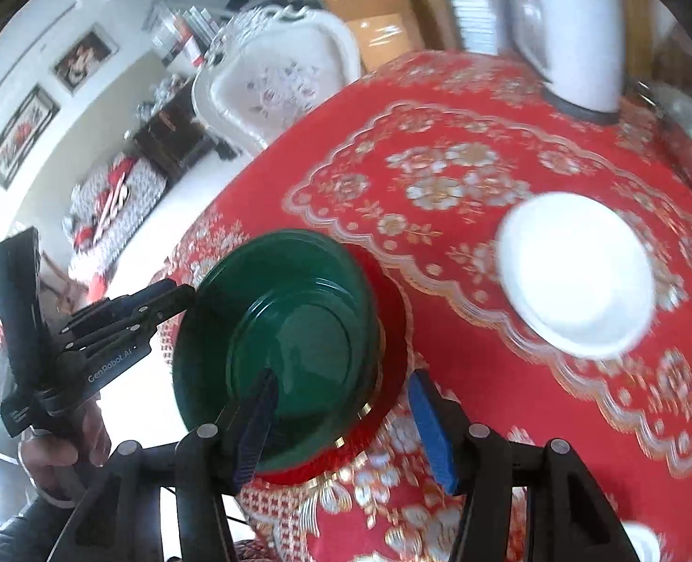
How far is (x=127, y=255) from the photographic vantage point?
7.971 feet

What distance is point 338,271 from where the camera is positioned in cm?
19.8

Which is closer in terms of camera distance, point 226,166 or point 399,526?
point 399,526

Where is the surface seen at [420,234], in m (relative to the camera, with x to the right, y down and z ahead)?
(0.070, -0.044, 0.266)

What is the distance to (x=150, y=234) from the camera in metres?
2.355

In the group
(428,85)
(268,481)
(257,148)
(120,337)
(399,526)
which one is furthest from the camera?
(257,148)

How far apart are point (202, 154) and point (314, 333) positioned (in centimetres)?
336.0

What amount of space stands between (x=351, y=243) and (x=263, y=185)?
0.213 m

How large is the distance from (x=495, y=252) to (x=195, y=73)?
3.428m

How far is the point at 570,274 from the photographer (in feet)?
0.612

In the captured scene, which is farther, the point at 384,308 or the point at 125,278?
the point at 125,278

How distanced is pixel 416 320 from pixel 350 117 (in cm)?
37.2

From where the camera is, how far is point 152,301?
172mm

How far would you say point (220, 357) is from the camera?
0.788 ft

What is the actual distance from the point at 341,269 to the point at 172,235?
242.7cm

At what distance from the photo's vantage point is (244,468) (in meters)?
0.068

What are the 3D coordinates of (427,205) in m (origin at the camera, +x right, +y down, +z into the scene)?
(0.082, -0.076, 0.280)

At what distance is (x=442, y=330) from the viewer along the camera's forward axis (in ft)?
0.704

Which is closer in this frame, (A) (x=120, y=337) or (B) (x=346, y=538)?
(A) (x=120, y=337)

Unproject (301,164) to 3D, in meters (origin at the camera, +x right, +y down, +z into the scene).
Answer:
(-0.065, -0.173, 0.405)

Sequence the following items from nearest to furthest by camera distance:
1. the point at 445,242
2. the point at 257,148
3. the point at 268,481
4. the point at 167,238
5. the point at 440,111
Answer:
the point at 268,481 → the point at 445,242 → the point at 440,111 → the point at 257,148 → the point at 167,238

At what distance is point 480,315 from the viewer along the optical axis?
0.208m

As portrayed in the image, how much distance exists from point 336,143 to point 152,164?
3.100 m
